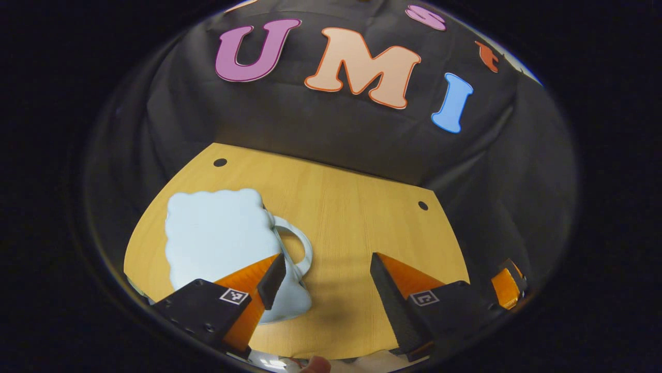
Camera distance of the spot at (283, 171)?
Roughly 55 centimeters from the viewpoint.
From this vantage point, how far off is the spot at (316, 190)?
That's 52 centimeters.
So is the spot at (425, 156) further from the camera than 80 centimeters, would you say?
no
